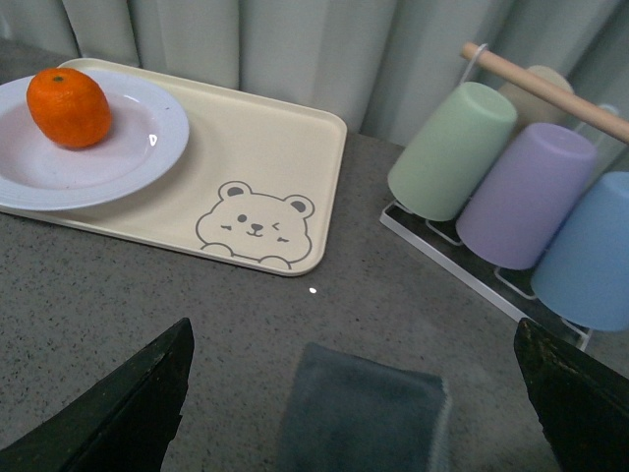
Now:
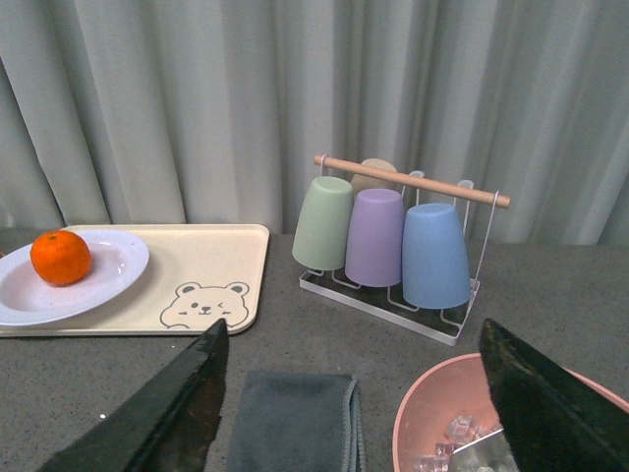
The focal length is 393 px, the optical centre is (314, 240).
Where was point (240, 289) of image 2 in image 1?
[302, 207]
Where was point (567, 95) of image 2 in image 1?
out of view
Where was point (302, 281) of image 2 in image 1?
[384, 215]
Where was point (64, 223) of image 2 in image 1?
[78, 50]
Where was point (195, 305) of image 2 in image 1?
[242, 218]
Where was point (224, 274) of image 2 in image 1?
[284, 180]
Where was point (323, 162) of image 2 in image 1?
[478, 57]
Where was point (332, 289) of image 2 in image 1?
[421, 236]
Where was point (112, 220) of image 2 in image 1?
[142, 62]
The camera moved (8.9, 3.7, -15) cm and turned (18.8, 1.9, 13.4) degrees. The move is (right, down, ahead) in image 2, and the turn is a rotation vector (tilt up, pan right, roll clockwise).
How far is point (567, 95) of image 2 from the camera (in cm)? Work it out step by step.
Match in image 1: out of view, so can't triangulate
Depth by eye ≈ 58.3 cm
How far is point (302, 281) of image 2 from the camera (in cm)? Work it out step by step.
Match in image 1: (384, 215)
Lens distortion: small
With the camera's turn undone = (384, 215) rotated by (-18.8, -1.9, -13.4) degrees = (380, 330)
Shift in x = 380 − 302 = 78 px
Pixels from centre = 380 − 314 = 66 px
Depth = (focal length × move right − pixels from centre × move ahead) / shift = (393 × 8.9 − 66 × (-15)) / 78 = (3497.7 − (-990)) / 78 = 4487.7 / 78 = 57.5 cm
